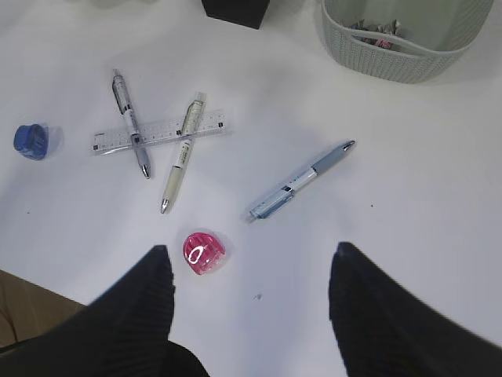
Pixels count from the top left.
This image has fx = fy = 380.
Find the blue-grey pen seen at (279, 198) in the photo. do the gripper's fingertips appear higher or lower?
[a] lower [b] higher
[a]
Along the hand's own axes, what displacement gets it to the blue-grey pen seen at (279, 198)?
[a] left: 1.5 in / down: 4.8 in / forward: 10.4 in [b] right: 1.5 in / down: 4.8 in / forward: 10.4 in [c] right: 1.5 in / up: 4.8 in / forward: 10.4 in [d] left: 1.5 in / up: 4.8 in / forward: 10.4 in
[b]
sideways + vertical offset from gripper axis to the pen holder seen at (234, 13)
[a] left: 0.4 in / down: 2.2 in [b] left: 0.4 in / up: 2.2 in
[b]
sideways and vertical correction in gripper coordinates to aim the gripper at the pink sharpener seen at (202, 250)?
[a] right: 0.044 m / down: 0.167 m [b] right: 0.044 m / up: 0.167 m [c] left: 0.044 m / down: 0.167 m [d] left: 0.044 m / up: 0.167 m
[c]
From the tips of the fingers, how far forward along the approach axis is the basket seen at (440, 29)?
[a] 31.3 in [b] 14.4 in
[b]
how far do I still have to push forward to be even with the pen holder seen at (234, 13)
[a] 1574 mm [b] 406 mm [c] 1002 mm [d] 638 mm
[b]
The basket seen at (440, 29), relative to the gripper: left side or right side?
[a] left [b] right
[b]
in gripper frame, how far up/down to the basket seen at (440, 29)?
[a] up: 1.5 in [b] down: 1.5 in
[a]
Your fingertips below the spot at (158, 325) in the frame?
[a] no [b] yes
[a]
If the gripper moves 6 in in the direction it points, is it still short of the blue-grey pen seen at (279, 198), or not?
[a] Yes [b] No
[a]
